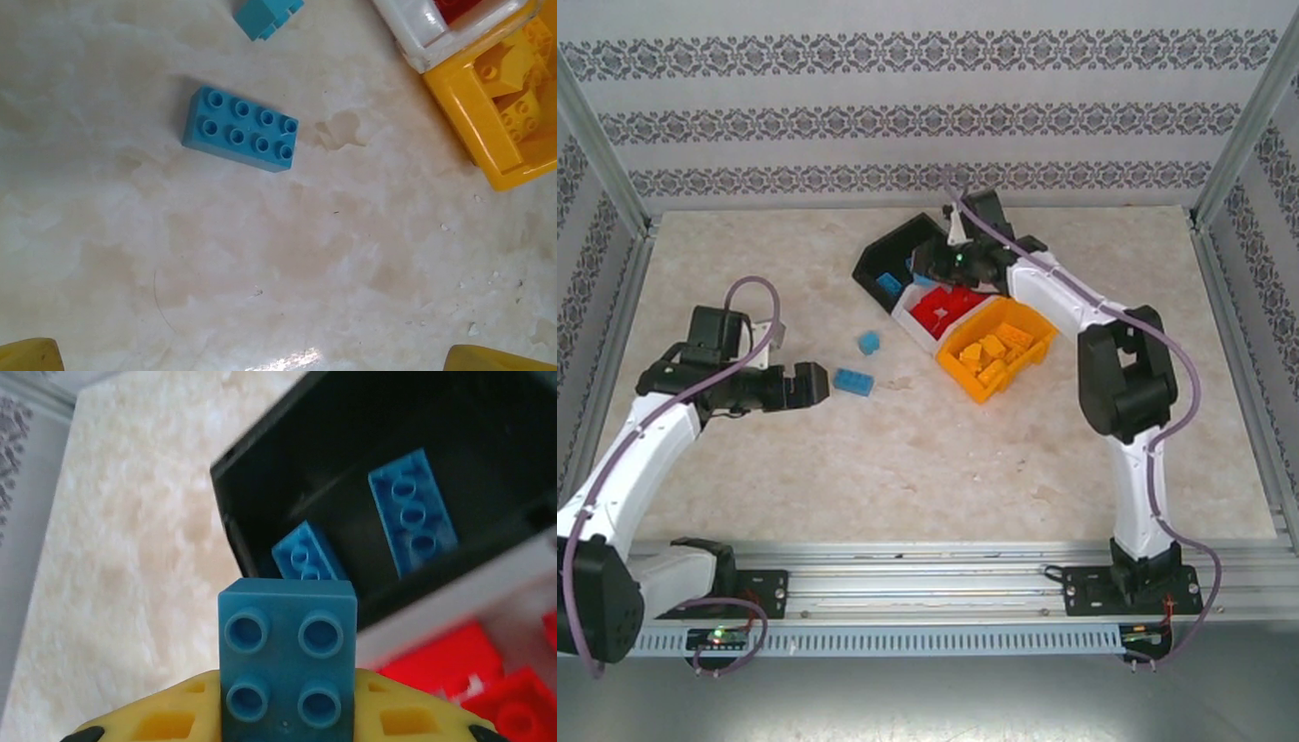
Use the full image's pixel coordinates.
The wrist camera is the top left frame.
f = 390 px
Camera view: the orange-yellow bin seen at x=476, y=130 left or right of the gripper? Right.
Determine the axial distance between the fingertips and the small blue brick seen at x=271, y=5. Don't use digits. Eighteen centimetres.
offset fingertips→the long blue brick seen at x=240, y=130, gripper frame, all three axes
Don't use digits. Left by one centimetre, up by two centimetres and forward by fifteen centimetres.
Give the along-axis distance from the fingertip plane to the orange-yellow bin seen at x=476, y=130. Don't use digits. Twenty-two centimetres.
